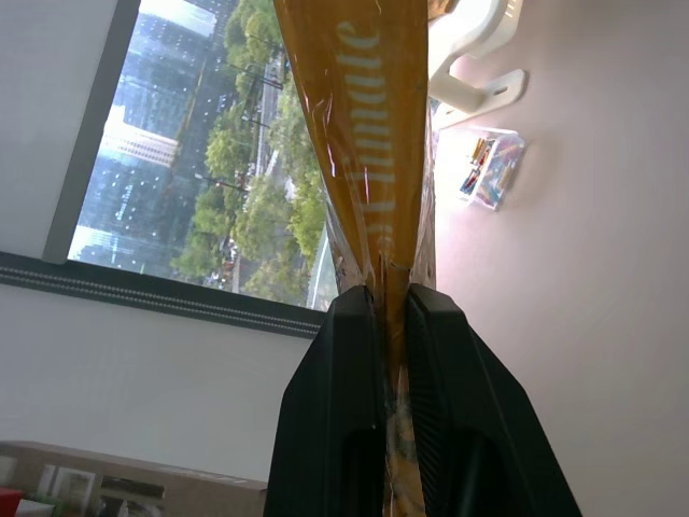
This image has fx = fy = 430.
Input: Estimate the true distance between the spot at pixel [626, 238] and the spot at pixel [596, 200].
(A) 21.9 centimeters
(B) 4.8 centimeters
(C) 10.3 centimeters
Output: (B)
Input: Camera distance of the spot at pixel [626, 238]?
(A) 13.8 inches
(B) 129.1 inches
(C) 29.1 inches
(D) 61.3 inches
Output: (A)
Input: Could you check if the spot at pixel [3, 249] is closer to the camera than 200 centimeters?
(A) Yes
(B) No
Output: (A)
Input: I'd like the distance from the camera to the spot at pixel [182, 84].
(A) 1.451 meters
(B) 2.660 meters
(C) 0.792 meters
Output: (C)
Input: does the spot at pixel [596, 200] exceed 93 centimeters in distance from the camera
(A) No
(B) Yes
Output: (A)
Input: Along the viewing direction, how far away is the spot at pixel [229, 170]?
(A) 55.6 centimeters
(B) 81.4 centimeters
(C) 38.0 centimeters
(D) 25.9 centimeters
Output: (B)
